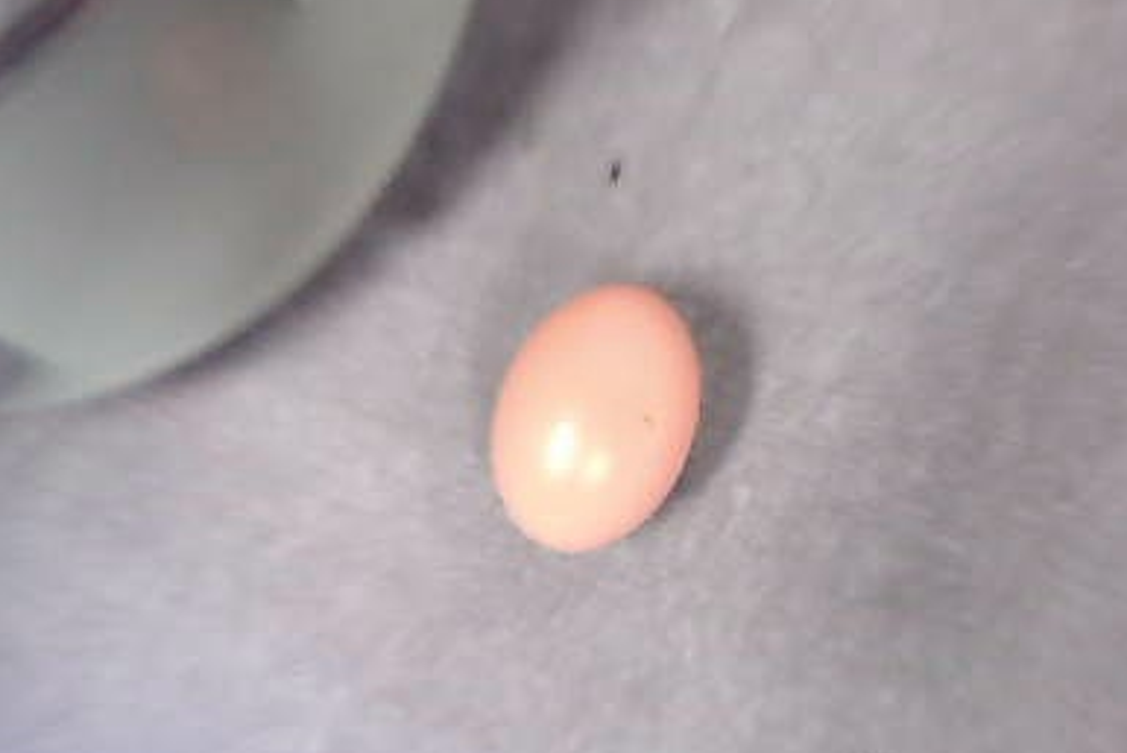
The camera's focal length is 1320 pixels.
1. How wide is the egg, for grasping purposes?
Around 0.042m across.
2. What is the distance between the camera and the egg?
About 0.274m from the camera.
